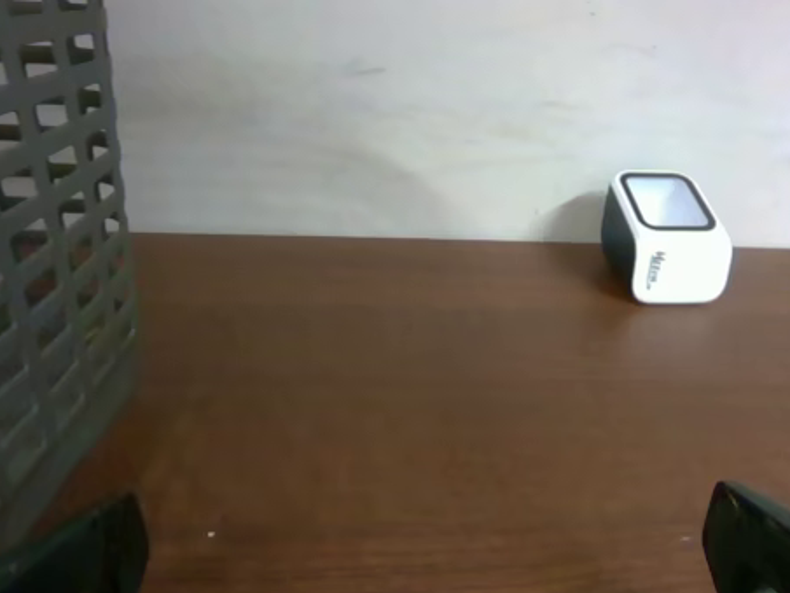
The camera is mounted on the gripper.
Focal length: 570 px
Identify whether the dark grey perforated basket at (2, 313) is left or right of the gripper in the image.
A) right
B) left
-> B
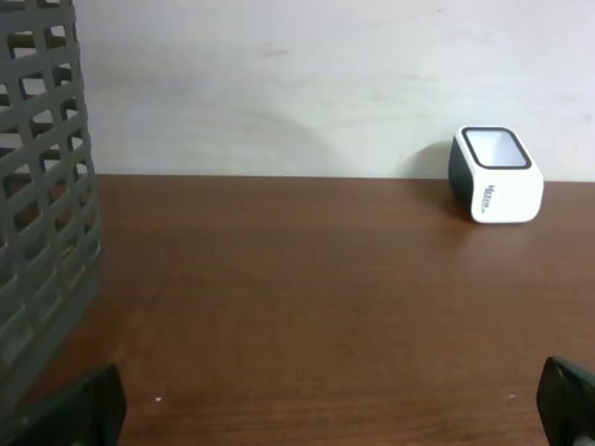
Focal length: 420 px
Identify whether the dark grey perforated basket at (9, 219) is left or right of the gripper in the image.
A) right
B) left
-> B
